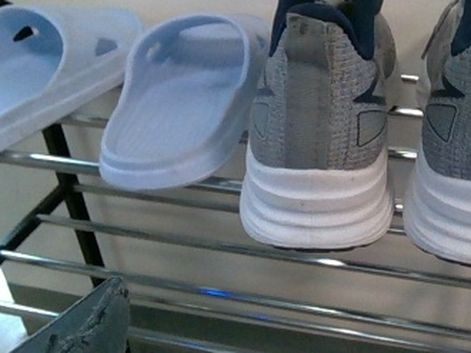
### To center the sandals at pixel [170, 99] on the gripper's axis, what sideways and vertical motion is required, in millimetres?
Go 112 mm to the left and 86 mm down.

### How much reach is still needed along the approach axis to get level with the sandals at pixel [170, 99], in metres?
Looks like 0.291 m.

